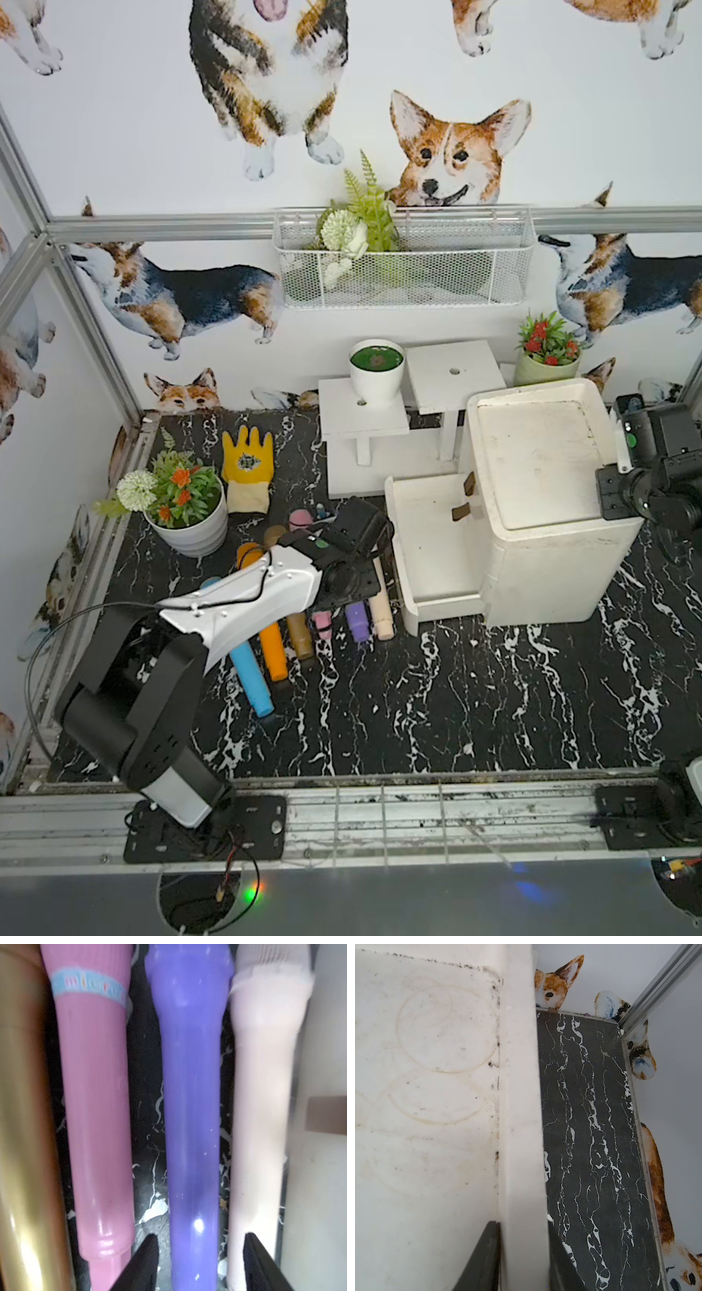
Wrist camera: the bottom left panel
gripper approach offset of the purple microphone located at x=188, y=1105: 2 inches
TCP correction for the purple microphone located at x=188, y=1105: Left by 0 inches, then up by 2 inches
